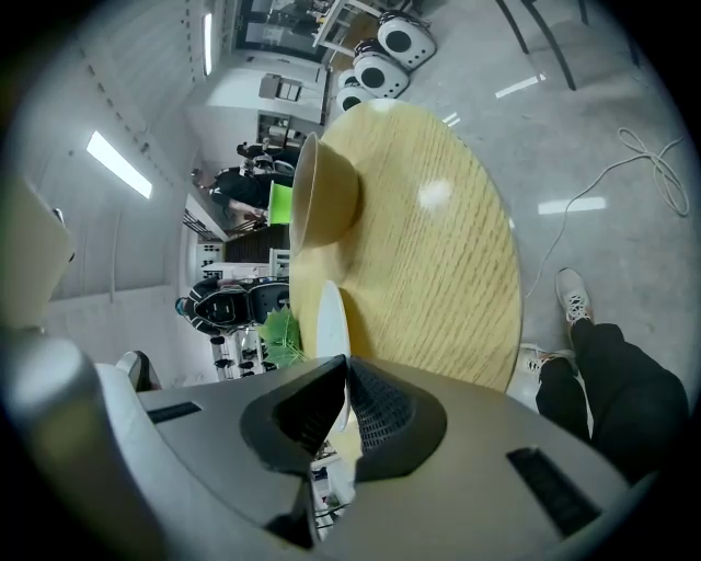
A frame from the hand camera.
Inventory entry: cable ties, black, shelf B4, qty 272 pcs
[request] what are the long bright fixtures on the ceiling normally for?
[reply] They're used to light up the room.
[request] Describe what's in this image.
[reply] A wrist or gripper camera looks sideways over a light wood table holding a tan bowl-like container and a white item, with people and equipment in the bright room behind and someone's legs and sneakers nearby.
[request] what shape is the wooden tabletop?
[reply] Rounded, like a circle or oval
[request] Estimate how far from the lens the brown bowl at pixel (330, 203) is. (in cm) Format: JSON
[reply] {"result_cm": 11.2}
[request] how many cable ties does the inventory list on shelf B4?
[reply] The inventory lists 272 pcs of cable ties on shelf B4.
